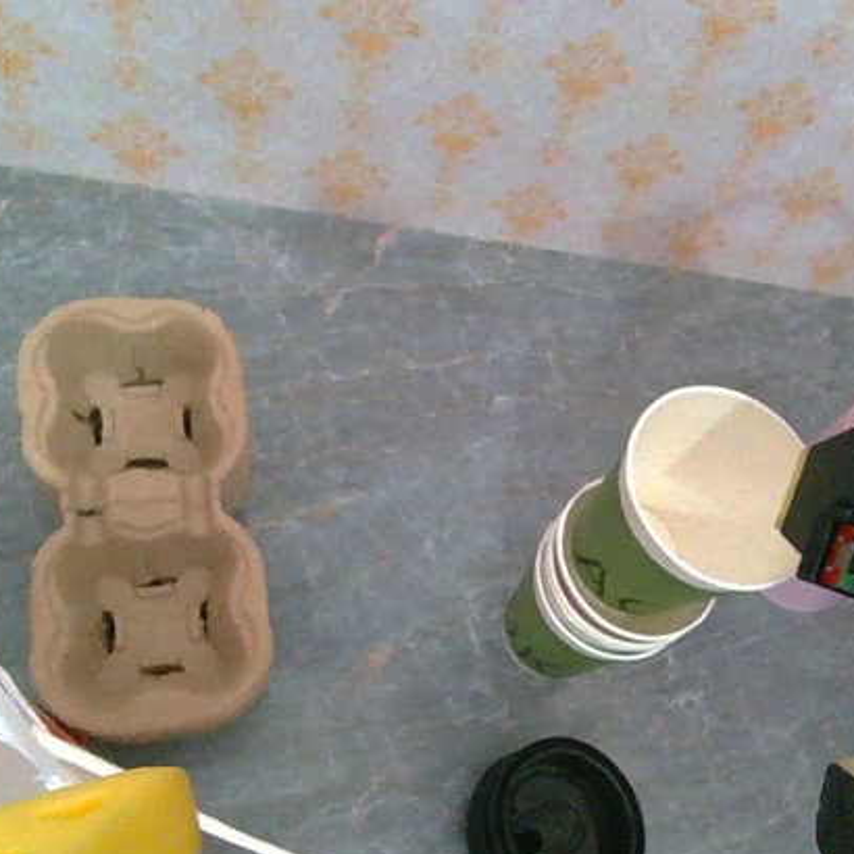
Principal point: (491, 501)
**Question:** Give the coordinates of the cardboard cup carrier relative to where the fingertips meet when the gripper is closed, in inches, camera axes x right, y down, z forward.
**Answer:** (-6.6, -1.0, 11.7)

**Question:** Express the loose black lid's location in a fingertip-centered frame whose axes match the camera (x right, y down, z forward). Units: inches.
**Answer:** (1.4, 5.7, 14.0)

